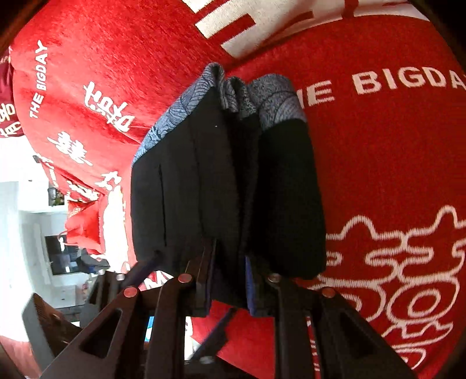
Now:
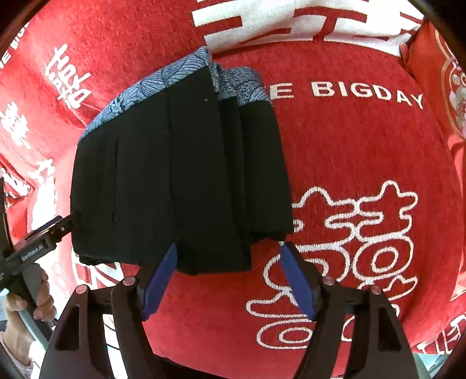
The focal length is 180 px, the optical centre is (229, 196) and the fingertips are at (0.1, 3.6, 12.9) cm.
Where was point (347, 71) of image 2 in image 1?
[389, 53]
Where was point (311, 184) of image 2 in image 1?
[355, 213]
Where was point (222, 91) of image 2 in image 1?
[241, 109]
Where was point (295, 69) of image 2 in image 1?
[331, 61]
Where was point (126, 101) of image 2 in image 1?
[160, 130]
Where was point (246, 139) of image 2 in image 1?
[276, 165]
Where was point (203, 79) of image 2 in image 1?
[212, 102]
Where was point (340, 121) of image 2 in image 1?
[389, 126]
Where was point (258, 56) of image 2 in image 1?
[289, 51]
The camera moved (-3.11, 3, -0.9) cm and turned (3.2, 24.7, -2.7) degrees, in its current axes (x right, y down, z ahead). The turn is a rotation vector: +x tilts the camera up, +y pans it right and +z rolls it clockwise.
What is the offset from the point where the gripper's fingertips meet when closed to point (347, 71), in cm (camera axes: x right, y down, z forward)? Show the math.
Match in image 1: (389, 53)
Lens distortion: too large to triangulate
Estimated depth: about 13.4 cm
Right of the camera: about 13.5 cm
Down from the camera: about -14.4 cm
From the fingertips = (right, down, depth) - fingertips = (13.5, -14.4, 13.4) - (0.1, 3.6, 12.9) = (13.4, -18.0, 0.5) cm
Is that point where the fingertips would close? no
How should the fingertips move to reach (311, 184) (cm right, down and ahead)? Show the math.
Match in image 1: (355, 213)
Lens distortion: too large to triangulate
Estimated depth: about 13.4 cm
Right of the camera: about 6.7 cm
Down from the camera: about -1.0 cm
From the fingertips = (right, down, depth) - fingertips = (6.7, -1.0, 13.4) - (0.1, 3.6, 12.9) = (6.6, -4.6, 0.5) cm
Is that point where the fingertips would close? no
